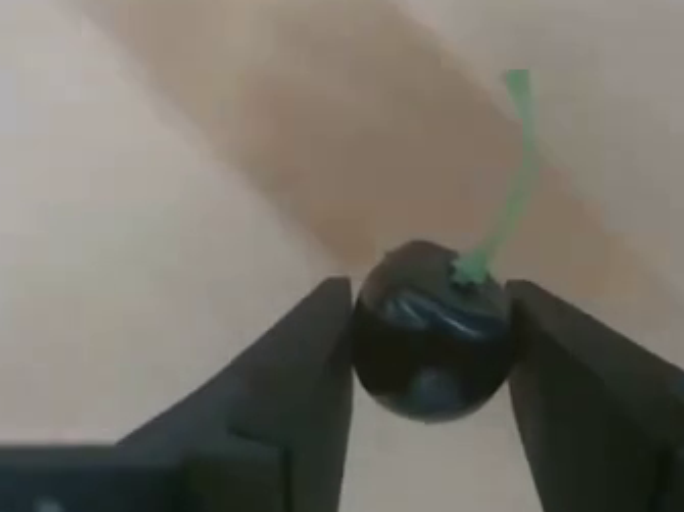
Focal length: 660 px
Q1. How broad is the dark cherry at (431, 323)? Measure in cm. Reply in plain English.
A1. Side to side, the width of the dark cherry at (431, 323) is about 2.4 cm.

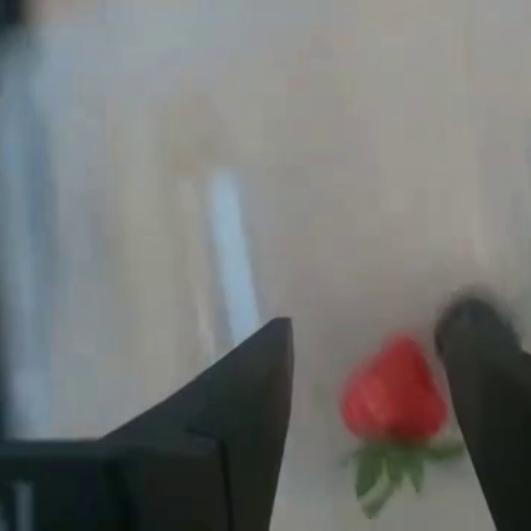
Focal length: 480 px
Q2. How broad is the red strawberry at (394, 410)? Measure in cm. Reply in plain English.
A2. Side to side, the width of the red strawberry at (394, 410) is about 3.0 cm.

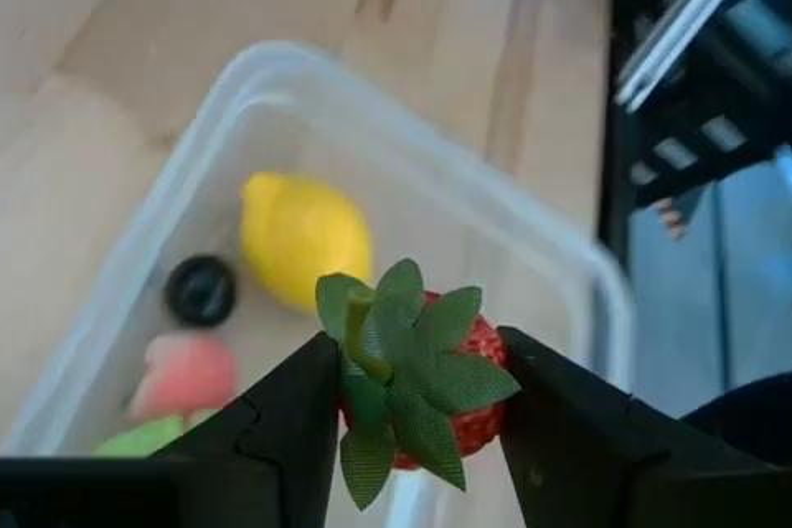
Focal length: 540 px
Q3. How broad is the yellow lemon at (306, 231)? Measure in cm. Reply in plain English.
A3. Side to side, the width of the yellow lemon at (306, 231) is about 4.3 cm.

